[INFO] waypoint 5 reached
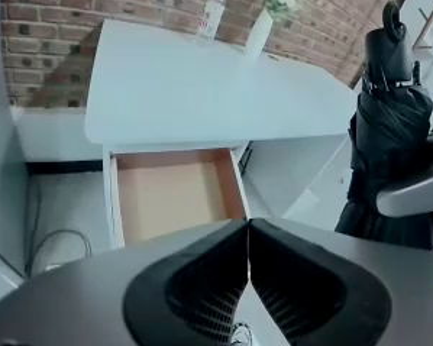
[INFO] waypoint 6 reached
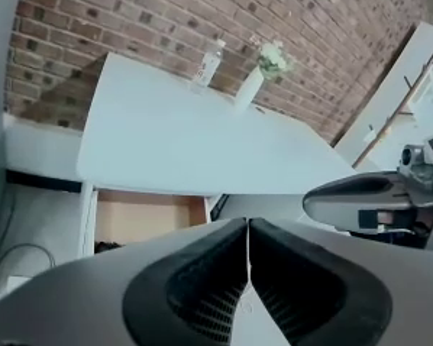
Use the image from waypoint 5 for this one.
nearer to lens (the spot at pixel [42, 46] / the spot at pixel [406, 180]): The spot at pixel [406, 180]
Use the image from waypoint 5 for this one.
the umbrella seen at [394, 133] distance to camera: 0.137 m
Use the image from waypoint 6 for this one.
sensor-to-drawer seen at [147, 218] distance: 0.610 m
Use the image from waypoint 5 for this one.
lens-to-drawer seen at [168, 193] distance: 0.565 m
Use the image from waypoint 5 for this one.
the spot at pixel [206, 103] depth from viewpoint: 0.443 m
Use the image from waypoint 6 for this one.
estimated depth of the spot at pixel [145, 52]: 0.736 m
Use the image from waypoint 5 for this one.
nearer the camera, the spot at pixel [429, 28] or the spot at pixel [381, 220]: The spot at pixel [381, 220]
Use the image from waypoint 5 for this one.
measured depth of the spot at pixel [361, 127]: 0.156 m
